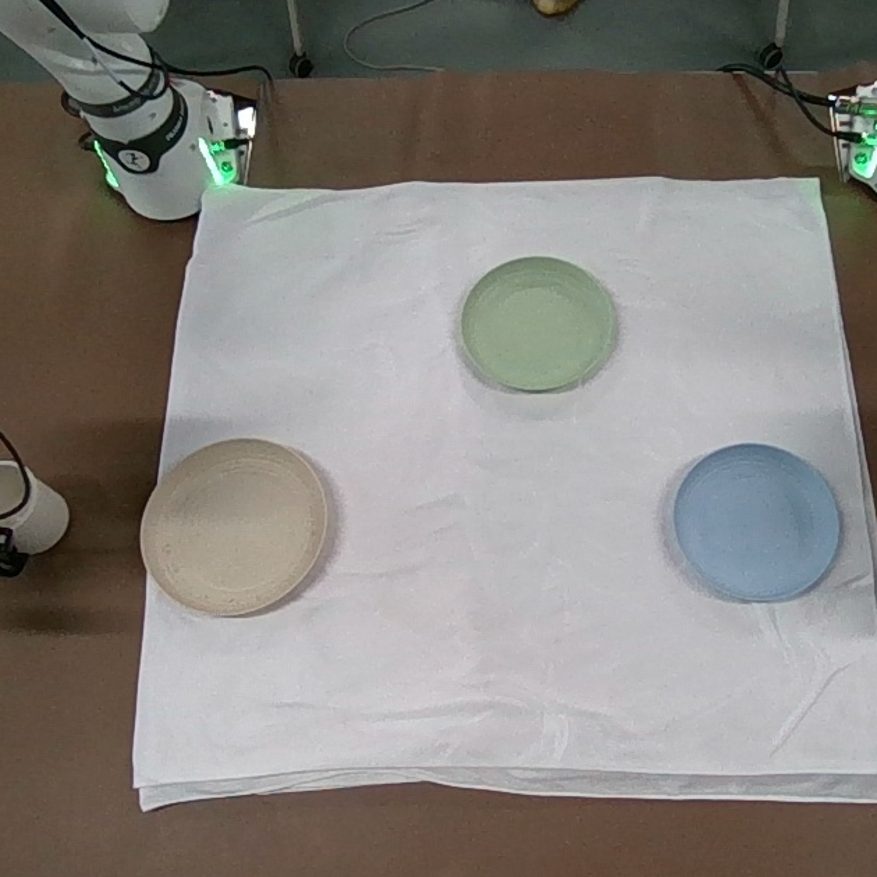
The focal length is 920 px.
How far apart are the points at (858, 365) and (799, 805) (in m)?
0.555
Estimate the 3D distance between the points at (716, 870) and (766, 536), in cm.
38.1
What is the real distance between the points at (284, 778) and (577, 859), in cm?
33.2
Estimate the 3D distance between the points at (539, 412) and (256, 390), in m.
0.367
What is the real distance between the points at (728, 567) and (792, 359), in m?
0.301
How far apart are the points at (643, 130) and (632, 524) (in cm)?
59.8
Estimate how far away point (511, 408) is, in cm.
117.5
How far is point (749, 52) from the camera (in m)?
2.460
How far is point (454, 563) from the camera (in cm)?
109.9
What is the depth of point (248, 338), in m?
1.212
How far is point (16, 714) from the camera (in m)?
1.058
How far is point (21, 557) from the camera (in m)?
1.106
